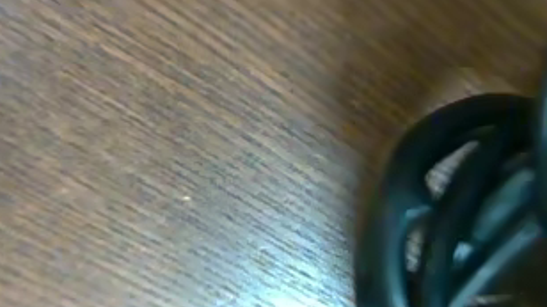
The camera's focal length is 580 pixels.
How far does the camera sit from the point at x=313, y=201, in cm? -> 11.8 centimetres
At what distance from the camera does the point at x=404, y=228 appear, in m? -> 0.106 metres
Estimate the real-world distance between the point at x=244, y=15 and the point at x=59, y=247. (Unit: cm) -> 6.1 centimetres
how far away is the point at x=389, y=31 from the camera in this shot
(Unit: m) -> 0.106 metres
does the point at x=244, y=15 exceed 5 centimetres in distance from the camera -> yes
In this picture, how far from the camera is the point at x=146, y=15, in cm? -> 10.4 centimetres
